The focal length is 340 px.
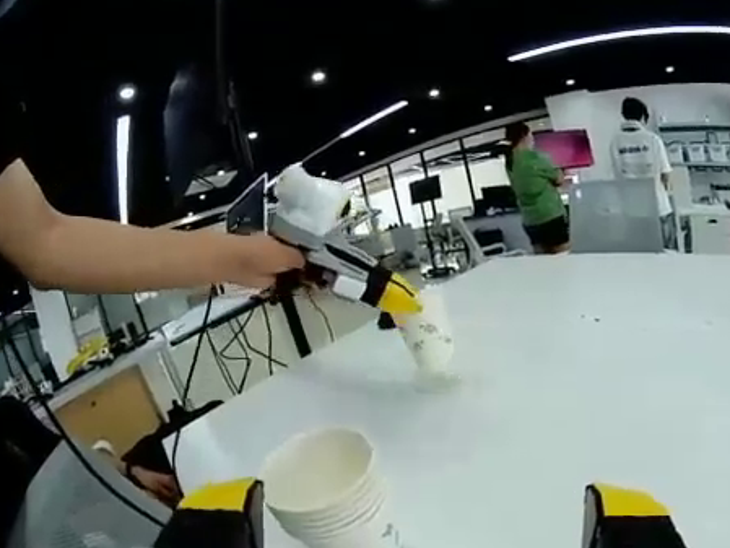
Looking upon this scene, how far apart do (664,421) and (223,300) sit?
877 mm

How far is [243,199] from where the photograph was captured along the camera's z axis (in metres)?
0.84

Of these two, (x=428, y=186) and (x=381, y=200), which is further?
(x=381, y=200)

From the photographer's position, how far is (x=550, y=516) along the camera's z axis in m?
0.18

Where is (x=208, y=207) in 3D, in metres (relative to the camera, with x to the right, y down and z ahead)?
(-2.934, -1.308, 5.872)

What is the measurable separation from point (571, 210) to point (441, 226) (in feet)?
13.21

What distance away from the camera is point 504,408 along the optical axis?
1.102 ft

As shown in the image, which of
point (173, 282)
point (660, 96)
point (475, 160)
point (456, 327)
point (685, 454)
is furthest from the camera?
point (475, 160)

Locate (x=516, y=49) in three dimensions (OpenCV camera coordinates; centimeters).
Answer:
(156.8, -270.1, 307.1)

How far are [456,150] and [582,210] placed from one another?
472.9cm

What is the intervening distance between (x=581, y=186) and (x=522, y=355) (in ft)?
4.37

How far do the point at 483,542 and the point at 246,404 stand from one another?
47.0 cm

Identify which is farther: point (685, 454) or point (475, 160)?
point (475, 160)

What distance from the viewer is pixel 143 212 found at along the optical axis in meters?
4.85

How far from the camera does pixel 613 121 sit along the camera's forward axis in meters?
3.60

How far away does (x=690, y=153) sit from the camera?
2.79 metres

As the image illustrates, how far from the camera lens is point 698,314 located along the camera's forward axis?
364 millimetres

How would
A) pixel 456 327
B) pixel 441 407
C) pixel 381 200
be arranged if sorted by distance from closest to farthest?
pixel 441 407
pixel 456 327
pixel 381 200

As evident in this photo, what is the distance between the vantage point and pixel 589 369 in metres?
0.35

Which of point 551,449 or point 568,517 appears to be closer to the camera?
point 568,517

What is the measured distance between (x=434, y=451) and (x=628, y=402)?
0.715 feet

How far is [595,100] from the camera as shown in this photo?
3.73 meters

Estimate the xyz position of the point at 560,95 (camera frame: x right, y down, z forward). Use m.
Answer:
(2.761, -2.873, 4.080)
